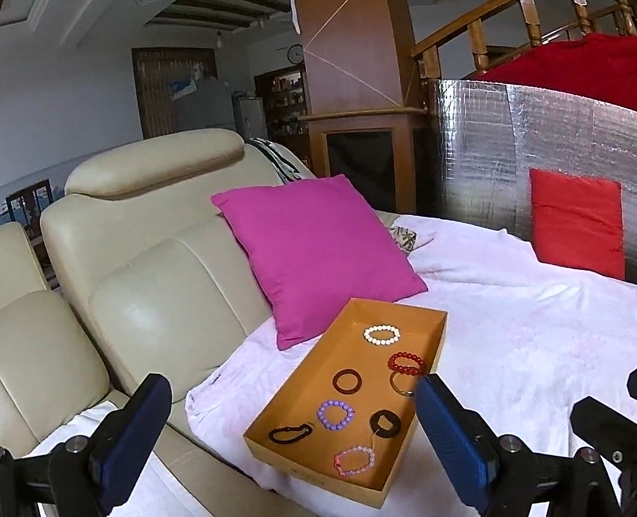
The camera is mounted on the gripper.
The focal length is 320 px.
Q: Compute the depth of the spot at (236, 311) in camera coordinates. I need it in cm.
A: 62.5 cm
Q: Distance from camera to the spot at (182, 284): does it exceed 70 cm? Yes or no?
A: no
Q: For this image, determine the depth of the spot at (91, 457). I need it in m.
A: 0.054 m
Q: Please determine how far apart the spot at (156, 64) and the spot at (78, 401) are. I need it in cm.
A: 475.3 cm
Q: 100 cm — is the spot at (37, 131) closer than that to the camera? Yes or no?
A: no
